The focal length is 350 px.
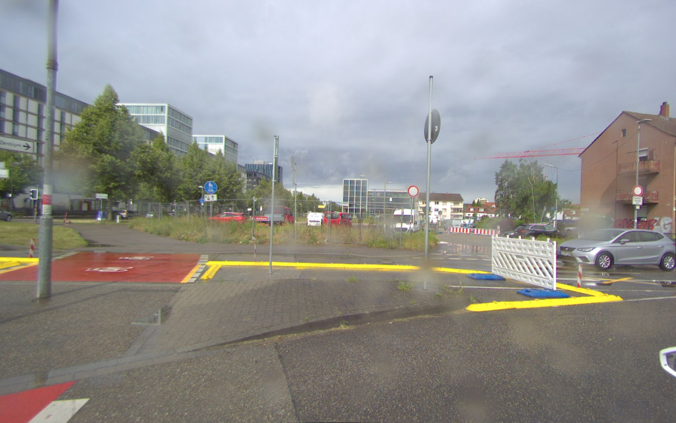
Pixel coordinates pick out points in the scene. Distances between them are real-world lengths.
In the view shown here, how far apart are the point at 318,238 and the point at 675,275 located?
40.8 ft

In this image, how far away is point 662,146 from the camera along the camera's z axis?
108 feet

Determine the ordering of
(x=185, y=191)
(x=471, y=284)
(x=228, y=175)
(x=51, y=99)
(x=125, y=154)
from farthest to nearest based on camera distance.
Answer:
1. (x=228, y=175)
2. (x=185, y=191)
3. (x=125, y=154)
4. (x=471, y=284)
5. (x=51, y=99)

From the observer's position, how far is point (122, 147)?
39.0m

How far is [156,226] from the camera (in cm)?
1987

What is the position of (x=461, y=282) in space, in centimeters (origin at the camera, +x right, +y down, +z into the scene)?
(232, 125, 664)

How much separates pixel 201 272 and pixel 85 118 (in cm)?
4084

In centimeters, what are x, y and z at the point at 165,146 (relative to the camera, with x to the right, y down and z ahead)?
(-2563, -950, 5074)

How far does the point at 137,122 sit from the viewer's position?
39776 mm

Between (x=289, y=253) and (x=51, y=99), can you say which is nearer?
(x=51, y=99)

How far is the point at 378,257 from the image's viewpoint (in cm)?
1670

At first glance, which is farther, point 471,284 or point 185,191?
point 185,191

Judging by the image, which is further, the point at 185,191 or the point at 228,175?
the point at 228,175

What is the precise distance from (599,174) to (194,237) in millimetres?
42709

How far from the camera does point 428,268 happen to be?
400 inches

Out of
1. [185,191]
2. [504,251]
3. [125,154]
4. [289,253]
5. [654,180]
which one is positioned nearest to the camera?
[504,251]

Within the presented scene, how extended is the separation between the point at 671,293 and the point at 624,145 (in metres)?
37.5

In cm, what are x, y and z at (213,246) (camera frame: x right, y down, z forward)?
(-488, 121, 1328)

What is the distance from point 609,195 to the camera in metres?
37.7

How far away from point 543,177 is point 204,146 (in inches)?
2393

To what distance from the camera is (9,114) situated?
7540 cm

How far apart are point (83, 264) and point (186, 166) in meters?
52.4

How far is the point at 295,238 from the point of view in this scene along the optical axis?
15843mm
